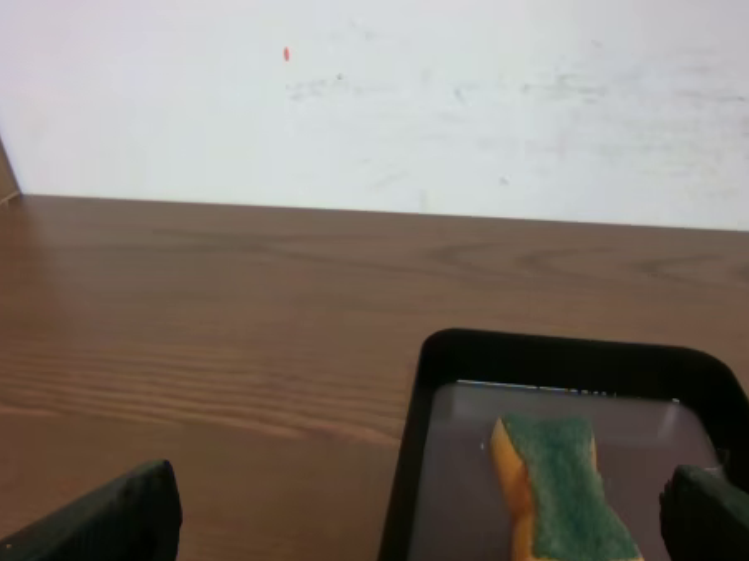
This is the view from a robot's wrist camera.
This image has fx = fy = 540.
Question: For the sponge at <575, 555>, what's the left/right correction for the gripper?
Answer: Right: 6.6 centimetres.

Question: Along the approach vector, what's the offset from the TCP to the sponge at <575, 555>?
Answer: ~8.8 centimetres.

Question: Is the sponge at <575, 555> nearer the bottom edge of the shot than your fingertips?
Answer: Yes.

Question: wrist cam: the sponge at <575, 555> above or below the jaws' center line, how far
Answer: Down: 12.8 centimetres.

